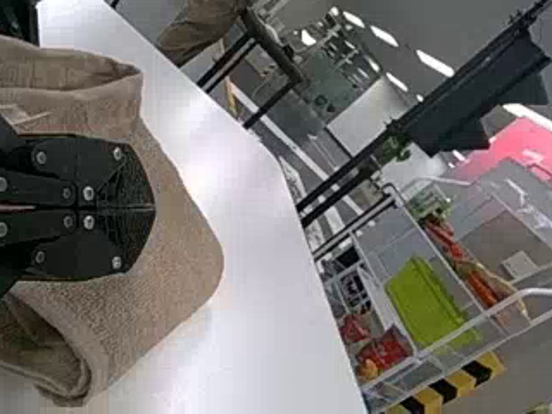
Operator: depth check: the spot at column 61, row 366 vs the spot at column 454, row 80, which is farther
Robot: The spot at column 454, row 80
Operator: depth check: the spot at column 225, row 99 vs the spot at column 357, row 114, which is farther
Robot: The spot at column 357, row 114
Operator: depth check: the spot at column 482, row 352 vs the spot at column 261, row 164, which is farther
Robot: The spot at column 482, row 352
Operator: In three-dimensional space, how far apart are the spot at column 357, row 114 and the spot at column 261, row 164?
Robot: 708 centimetres
